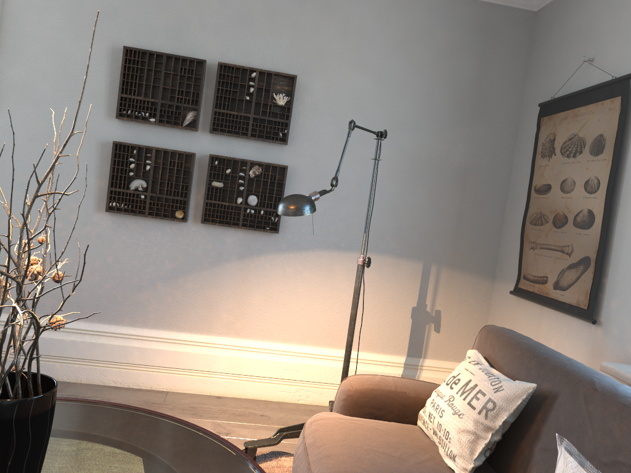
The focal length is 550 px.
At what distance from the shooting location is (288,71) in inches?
130

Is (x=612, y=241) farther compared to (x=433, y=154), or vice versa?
(x=433, y=154)

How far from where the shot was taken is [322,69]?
3.33 metres

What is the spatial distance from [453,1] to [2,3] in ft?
8.72

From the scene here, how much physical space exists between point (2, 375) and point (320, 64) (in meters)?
2.66

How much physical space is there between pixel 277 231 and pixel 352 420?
1.47 m

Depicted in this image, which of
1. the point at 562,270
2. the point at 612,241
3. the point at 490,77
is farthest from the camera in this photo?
the point at 490,77

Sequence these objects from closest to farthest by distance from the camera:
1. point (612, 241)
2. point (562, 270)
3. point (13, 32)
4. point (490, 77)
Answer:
point (612, 241)
point (562, 270)
point (13, 32)
point (490, 77)

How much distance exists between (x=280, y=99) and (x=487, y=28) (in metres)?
1.40

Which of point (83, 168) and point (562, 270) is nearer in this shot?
point (562, 270)

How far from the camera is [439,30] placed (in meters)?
3.41

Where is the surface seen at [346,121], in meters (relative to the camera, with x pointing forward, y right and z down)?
(3.37, 0.19, -0.69)

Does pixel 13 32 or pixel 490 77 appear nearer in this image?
pixel 13 32

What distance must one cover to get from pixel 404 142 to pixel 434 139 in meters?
0.20

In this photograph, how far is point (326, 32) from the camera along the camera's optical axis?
10.9 ft

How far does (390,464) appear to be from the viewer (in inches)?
68.5

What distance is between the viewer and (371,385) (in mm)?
2216

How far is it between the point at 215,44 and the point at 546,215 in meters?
2.13

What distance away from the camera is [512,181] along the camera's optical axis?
3491 mm

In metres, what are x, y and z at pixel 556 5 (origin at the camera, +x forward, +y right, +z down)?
(3.24, 1.43, -1.35)

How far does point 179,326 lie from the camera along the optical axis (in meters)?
3.32

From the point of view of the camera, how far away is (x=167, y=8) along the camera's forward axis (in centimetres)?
320

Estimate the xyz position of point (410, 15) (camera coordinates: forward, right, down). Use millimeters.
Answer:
(3380, 589, -1348)
